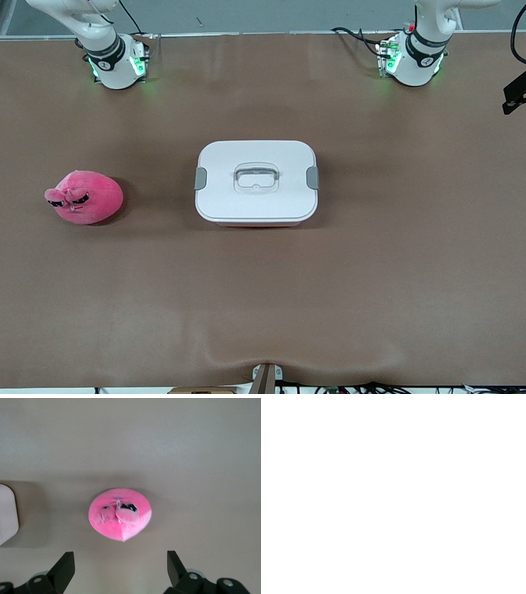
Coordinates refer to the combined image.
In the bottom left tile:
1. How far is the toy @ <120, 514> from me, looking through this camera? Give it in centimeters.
Roughly 38.0cm
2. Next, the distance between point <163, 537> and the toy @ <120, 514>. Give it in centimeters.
Roughly 26.5cm
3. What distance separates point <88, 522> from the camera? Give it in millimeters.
Roughly 573mm
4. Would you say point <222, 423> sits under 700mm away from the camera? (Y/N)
Y
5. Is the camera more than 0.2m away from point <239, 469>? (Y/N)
Y
